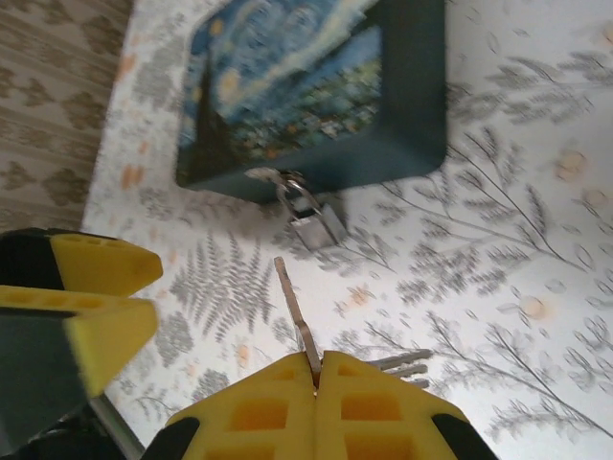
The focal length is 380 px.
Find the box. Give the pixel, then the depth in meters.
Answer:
(306, 85), 0.187 meters

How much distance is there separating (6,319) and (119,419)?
1.228 feet

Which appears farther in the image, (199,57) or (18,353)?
(199,57)

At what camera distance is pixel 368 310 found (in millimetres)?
229

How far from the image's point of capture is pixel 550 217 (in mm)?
172

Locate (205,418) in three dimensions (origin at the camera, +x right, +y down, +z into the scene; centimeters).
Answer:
(-1.8, 3.2, 6.3)

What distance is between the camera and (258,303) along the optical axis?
0.973ft

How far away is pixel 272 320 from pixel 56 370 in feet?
0.528

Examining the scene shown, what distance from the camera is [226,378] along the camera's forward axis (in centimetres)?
30.8

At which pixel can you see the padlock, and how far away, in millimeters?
(314,218), 233 millimeters

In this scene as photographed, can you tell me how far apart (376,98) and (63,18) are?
0.717m

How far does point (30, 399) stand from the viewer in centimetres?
13.5

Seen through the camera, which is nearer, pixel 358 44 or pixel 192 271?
pixel 358 44

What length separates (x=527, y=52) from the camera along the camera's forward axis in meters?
0.190

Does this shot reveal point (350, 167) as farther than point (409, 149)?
Yes

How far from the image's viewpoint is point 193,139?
0.256 m

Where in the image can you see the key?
[293,307]

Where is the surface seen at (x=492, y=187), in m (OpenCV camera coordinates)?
(0.094, -0.022, 0.191)

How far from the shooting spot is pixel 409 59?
0.175 m

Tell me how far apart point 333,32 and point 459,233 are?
12.0 centimetres
